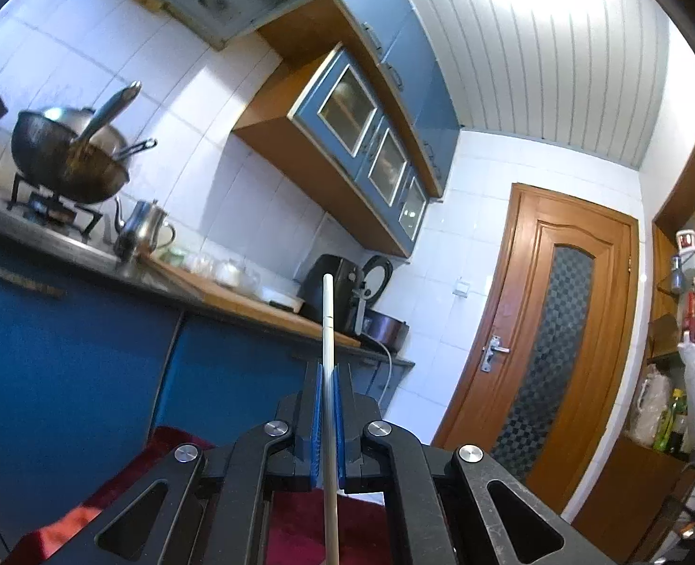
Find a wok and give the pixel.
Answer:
[68, 160]

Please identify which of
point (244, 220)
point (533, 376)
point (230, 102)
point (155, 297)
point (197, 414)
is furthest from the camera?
point (533, 376)

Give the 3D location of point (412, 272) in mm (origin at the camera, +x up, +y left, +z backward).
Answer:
(56, -366, -1618)

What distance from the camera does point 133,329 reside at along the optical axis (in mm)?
343

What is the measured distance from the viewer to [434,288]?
1.532 m

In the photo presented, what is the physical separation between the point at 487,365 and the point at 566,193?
1.095 meters

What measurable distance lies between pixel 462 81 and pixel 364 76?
0.847 metres

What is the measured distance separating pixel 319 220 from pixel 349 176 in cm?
41.6

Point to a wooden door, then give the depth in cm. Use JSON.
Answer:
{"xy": [559, 340], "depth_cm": 113.2}

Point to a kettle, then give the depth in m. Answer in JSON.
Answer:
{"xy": [144, 229], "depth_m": 0.648}

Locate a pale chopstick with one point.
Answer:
(328, 312)

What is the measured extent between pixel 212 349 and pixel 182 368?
6.8 cm

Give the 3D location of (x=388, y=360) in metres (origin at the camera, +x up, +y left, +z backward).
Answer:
(-0.314, -0.167, -1.141)

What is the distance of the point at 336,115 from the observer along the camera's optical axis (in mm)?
881

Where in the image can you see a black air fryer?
(333, 283)

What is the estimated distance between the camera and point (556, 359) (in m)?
1.113

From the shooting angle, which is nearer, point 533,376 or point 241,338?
point 241,338

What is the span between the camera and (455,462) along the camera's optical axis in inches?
2.42

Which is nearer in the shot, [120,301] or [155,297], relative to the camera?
[120,301]

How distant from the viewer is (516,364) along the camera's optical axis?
3.921ft

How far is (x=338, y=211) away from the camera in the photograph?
4.427 ft

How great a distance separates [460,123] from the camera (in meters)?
1.700
